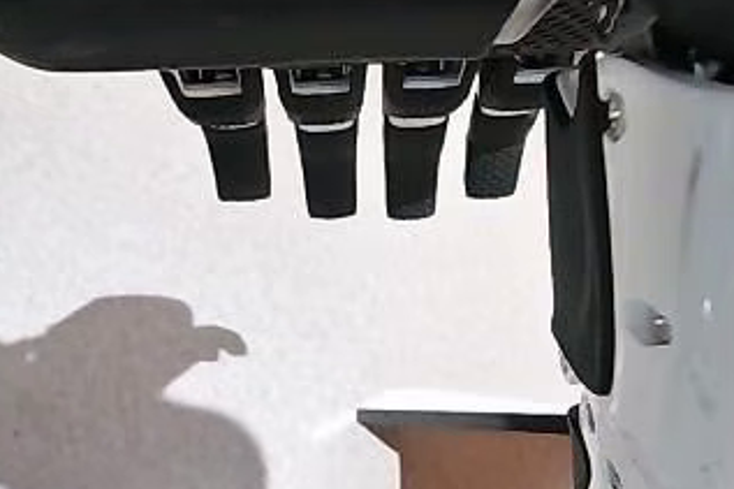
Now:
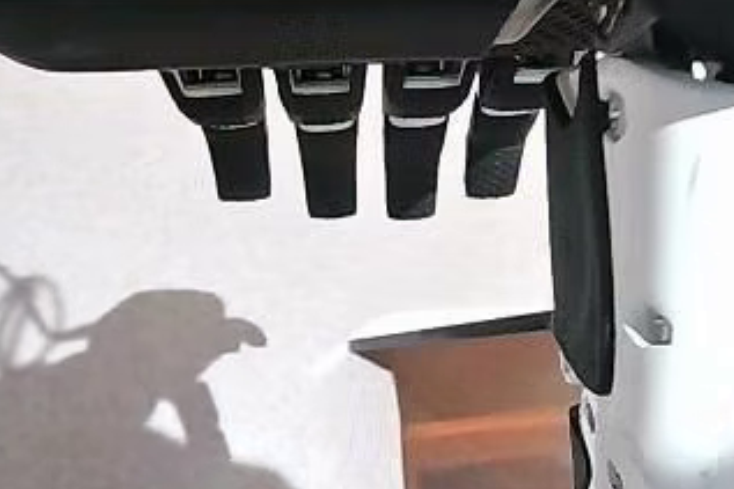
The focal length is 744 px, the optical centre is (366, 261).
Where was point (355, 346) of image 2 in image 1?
[363, 416]
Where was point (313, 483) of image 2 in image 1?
out of view
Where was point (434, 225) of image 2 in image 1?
[465, 299]
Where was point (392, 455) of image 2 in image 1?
out of view
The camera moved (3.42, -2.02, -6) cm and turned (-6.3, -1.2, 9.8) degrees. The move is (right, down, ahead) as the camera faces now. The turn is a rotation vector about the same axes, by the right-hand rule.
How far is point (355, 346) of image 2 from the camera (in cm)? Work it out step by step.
In image 1: (363, 416)
Lens distortion: small
With the camera's turn undone = (363, 416) rotated by (6.3, 1.2, -9.8) degrees = (398, 330)
Parallax in x = 398 - 355 = 43 px
Pixels from centre = 398 - 366 = 32 px
Depth = (focal length * move right - pixels from centre * move ahead) / parallax = (744 * 3.42 - 32 * (-6)) / 43 = (2544.48 - (-192)) / 43 = 2736.48 / 43 = 63.6 cm
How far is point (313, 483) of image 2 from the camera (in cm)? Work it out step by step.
In image 1: out of view, so can't triangulate
Depth ~ 59.2 cm
